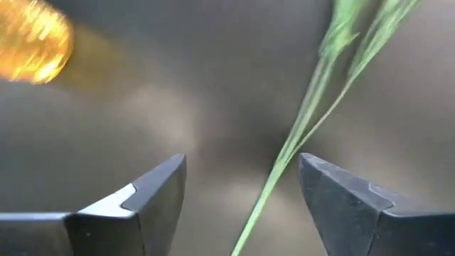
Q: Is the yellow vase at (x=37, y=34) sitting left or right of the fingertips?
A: Left.
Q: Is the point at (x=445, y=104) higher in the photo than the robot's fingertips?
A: Yes.
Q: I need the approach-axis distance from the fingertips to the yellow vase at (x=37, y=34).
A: 0.09 m.
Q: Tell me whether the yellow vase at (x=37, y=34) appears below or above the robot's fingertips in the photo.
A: Above.
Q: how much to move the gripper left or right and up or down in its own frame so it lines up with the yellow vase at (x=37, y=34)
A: 0.15 m to the left, 0.06 m up.
